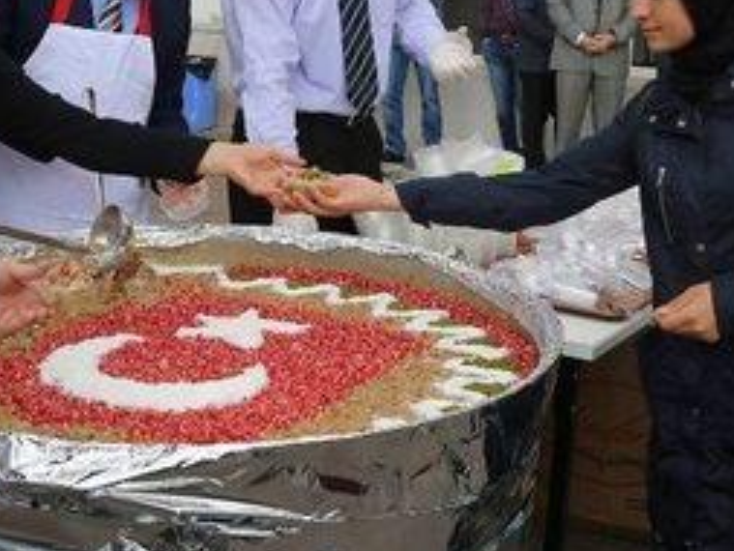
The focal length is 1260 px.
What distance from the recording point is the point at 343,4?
3.75m

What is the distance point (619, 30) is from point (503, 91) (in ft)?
4.35

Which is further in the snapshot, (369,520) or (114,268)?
(114,268)

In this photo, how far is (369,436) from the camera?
1.80 m

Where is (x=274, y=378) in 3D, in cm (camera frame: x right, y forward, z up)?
(-17, 225, -18)

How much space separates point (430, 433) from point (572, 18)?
805 centimetres

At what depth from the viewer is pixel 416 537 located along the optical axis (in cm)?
197

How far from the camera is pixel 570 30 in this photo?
9.49 m

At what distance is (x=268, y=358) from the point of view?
2369 mm

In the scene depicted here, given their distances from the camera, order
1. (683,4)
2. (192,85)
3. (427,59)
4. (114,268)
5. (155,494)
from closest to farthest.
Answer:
1. (155,494)
2. (683,4)
3. (114,268)
4. (427,59)
5. (192,85)

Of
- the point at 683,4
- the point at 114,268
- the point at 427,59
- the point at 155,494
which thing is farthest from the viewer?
the point at 427,59

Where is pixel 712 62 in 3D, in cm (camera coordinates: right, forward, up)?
(59, 222, 37)

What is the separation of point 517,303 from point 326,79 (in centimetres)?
142

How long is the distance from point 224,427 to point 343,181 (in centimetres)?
100

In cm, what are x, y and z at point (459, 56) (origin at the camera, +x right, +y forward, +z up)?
(27, 381, 66)

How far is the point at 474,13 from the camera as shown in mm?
11625

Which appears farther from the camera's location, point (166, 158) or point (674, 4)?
point (166, 158)

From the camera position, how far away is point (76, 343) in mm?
2448

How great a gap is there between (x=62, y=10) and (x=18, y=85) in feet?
1.31

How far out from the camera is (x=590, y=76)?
31.5 ft

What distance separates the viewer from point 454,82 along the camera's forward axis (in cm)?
388

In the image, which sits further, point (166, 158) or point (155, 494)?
point (166, 158)

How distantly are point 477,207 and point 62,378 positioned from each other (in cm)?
97
